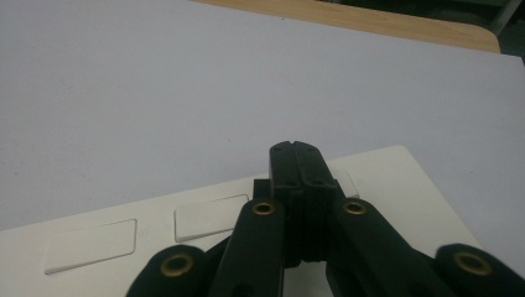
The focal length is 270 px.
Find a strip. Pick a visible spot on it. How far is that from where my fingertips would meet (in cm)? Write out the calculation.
Where the fingertips would meet: pixel (283, 164), depth ≈ 11.2 cm
Strip: pixel (124, 241), depth ≈ 9.7 cm
Forward = object depth - fingertip depth = 9.7 - 11.2 = -1.5 cm
Right of the fingertips ≈ -5.9 cm
Down from the fingertips ≈ 2.7 cm
Distance = √(forward² + right² + down²) = √((-1.5)² + (-5.9)² + 2.7²) = 6.7 cm
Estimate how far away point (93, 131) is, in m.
0.166
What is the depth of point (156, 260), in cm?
5.7
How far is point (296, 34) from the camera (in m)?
0.240
